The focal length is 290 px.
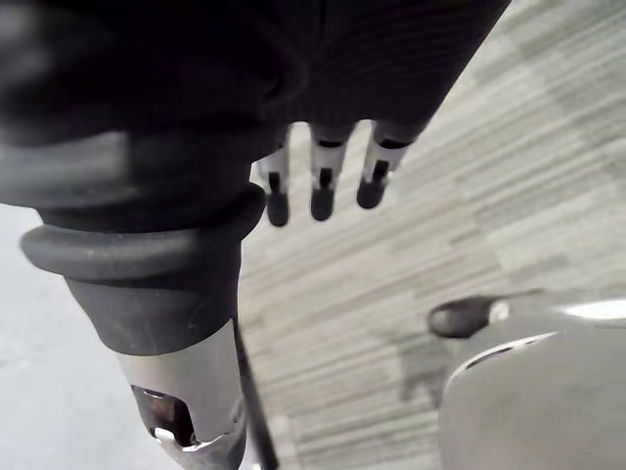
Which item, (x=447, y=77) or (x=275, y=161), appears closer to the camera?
(x=447, y=77)

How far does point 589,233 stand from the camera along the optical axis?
0.461 meters

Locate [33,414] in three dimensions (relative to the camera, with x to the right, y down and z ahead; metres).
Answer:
(-0.302, 0.185, 0.323)

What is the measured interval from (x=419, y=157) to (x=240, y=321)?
0.531 m

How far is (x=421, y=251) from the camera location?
1.830ft

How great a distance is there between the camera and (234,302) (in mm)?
76

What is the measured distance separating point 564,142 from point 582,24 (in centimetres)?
23.6

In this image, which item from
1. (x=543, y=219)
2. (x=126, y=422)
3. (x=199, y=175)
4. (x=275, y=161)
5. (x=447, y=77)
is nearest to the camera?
(x=199, y=175)

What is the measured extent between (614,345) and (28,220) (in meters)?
0.612

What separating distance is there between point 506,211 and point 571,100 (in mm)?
223

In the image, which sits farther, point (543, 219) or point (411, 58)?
point (543, 219)

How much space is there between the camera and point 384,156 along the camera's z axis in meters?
0.130

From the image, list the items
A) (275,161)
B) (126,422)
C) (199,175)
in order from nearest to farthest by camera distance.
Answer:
(199,175), (275,161), (126,422)

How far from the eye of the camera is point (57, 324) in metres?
0.383

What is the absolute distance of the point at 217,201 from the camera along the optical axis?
0.057 m

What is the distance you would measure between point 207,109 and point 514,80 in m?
0.705

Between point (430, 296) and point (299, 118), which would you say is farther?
point (430, 296)

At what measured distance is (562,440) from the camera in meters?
0.136

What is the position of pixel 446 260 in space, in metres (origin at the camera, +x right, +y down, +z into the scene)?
(0.256, 0.024, 0.536)

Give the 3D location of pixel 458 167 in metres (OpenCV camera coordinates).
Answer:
(0.288, -0.150, 0.557)

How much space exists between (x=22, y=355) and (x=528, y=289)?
0.706 metres

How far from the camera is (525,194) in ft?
1.661

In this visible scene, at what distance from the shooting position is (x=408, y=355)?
537 millimetres
